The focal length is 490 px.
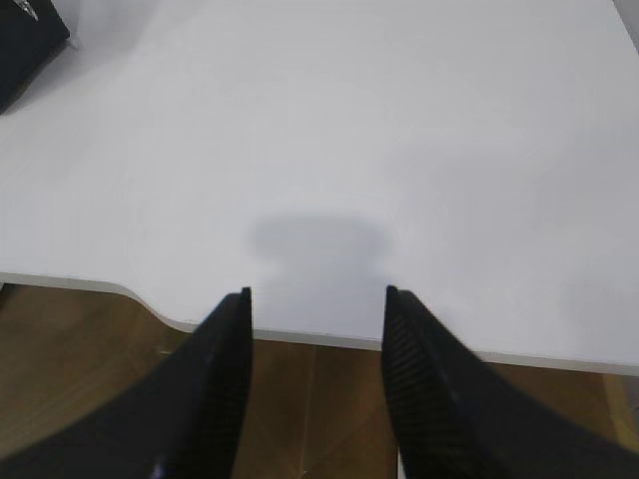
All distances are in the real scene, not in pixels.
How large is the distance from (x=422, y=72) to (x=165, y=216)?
0.943 feet

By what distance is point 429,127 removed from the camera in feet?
1.466

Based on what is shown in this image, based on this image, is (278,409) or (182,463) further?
(278,409)

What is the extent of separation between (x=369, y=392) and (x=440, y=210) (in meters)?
0.889

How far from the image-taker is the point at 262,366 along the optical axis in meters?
1.198

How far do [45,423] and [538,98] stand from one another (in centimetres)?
117.2

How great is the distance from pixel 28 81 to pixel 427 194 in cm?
38.8

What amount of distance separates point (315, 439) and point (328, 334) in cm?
88.2

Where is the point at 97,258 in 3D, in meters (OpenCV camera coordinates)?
(-0.164, 0.028, 0.361)

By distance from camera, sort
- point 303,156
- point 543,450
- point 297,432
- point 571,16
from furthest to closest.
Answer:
point 297,432 > point 571,16 > point 303,156 > point 543,450

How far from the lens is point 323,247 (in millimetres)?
370

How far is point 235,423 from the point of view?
0.101 meters

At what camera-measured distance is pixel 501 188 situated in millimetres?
405

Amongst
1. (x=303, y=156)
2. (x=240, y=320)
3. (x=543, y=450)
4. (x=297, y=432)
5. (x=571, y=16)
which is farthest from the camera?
(x=297, y=432)

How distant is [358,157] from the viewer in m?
0.425

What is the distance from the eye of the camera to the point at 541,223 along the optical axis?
1.265 feet

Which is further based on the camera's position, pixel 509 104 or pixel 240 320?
pixel 509 104

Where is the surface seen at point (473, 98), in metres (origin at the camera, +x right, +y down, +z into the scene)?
(0.145, -0.117, 0.470)

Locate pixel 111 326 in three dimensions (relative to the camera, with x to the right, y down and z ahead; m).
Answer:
(-0.525, 0.265, 1.231)

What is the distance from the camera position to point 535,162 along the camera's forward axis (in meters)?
0.422

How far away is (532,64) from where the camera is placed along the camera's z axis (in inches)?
19.67

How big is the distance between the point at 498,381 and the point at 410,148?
14.40 inches

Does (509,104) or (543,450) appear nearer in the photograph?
(543,450)
